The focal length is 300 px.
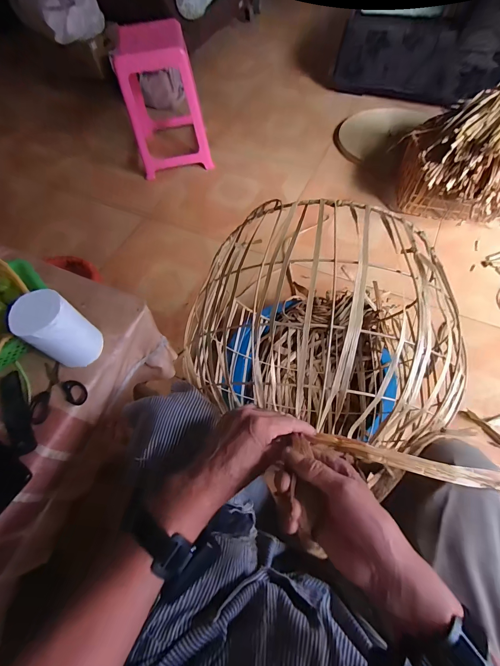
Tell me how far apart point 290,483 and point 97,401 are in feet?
1.311

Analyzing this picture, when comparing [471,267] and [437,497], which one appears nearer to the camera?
[437,497]

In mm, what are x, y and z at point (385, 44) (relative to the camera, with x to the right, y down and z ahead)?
(687, -1466, 1516)

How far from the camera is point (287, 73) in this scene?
181.1 centimetres

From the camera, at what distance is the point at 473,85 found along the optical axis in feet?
4.660

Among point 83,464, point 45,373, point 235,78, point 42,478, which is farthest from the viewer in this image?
point 235,78

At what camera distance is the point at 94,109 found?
1.877m

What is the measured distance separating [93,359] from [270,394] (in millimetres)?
504

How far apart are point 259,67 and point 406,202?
145.7 centimetres

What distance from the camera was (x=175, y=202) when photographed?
1344 mm

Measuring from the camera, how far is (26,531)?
0.496m

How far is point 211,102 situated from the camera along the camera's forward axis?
1.703 meters

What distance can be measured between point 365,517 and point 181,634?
249 millimetres

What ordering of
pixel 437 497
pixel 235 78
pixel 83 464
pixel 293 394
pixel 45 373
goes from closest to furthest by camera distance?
1. pixel 437 497
2. pixel 45 373
3. pixel 83 464
4. pixel 293 394
5. pixel 235 78

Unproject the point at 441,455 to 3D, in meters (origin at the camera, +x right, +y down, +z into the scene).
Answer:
(0.260, 0.166, 0.405)

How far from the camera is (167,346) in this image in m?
0.674

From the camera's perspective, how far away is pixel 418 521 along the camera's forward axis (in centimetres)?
37.3

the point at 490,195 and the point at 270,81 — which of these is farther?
the point at 270,81

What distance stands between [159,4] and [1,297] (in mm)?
1987

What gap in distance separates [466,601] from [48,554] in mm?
658

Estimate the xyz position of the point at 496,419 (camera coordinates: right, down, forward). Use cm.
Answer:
(71.8, 25.1, 87.1)

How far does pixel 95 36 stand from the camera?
169.9 centimetres

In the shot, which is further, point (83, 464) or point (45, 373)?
point (83, 464)
